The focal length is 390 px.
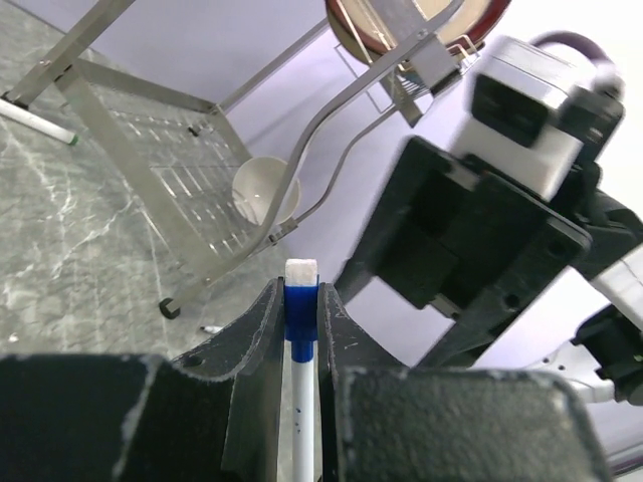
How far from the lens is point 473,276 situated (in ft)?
0.754

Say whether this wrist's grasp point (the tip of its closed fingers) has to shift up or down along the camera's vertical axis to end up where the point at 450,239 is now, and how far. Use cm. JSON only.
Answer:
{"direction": "up", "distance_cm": 2.0}

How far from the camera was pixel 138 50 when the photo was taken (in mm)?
679

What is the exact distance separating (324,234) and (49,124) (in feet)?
1.801

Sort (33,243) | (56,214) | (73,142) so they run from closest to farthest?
(33,243)
(56,214)
(73,142)

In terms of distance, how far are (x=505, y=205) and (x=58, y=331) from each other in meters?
0.328

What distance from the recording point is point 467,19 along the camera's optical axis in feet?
1.285

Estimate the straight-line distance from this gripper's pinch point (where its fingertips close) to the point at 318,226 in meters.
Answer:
0.718

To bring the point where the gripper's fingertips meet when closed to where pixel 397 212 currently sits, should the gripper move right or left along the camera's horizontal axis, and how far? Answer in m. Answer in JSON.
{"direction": "right", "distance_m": 0.049}

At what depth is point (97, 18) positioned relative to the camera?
0.359 metres

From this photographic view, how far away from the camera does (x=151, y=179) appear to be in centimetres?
40.3

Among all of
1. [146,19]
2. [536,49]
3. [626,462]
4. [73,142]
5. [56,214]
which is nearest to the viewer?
[536,49]

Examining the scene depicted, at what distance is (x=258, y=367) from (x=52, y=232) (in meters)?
0.361

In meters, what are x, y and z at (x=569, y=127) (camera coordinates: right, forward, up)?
(0.115, 0.179, 0.054)

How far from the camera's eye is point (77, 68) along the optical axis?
1.304 feet

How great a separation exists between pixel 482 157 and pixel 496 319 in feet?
0.283

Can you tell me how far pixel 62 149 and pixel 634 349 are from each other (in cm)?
65.9

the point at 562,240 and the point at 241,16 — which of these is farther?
the point at 241,16

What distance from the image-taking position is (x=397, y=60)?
0.334 m

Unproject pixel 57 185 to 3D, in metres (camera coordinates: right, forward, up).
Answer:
(-0.262, 0.388, 0.058)

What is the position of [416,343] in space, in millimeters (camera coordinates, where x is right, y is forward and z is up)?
(196, 799, -204)

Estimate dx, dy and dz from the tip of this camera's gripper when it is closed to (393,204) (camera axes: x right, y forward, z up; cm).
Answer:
(4.7, 7.2, 4.0)

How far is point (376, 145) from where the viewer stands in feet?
2.691

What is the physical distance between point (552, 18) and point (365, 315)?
65.1 centimetres

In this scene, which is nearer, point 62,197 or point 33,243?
point 33,243

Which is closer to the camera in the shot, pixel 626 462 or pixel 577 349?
pixel 577 349

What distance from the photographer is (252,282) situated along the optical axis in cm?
62.1
